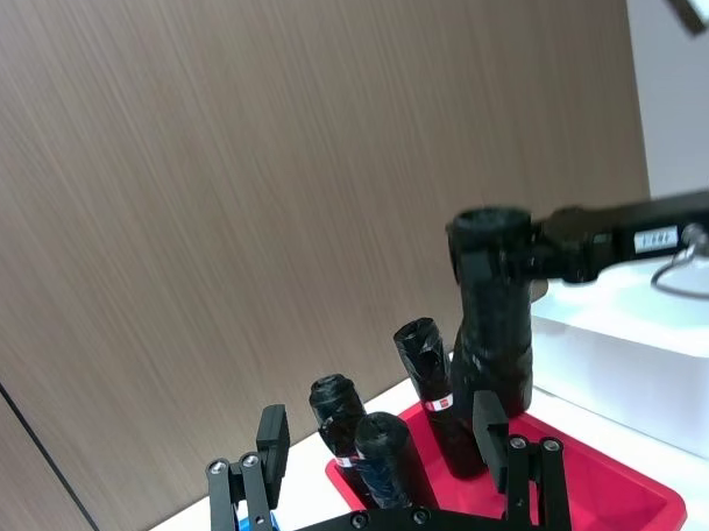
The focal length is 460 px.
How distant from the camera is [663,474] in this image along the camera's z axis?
1.273 feet

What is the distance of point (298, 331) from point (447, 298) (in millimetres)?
232

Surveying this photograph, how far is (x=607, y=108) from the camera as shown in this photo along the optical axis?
75.1 cm

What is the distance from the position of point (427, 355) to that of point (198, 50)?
1.317 ft

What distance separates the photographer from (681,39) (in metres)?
0.67

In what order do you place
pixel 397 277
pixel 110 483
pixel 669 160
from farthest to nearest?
1. pixel 669 160
2. pixel 397 277
3. pixel 110 483

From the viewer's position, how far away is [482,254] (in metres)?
0.29

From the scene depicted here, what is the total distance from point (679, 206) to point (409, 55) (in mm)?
432

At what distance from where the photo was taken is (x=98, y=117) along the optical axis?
1.530ft

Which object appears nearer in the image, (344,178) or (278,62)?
(278,62)

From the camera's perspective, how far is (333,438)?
1.250 ft

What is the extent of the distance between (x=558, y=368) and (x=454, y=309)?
0.21m

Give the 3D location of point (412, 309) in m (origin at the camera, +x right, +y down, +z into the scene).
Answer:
(0.083, 0.062, 0.657)

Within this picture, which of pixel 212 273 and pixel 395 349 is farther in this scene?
pixel 395 349

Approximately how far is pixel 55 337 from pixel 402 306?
16.36 inches

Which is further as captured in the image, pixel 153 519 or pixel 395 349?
pixel 395 349

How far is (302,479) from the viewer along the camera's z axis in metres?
0.54

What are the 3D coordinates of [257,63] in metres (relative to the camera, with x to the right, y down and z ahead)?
(-0.110, -0.231, 0.522)

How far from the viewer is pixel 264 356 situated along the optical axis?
573mm

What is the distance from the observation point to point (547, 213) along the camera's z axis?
2.417ft

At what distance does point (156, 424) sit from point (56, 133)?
1.080ft

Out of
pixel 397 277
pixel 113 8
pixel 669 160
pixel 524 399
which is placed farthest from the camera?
pixel 669 160

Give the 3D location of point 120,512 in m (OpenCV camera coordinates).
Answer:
(-0.267, 0.282, 0.524)
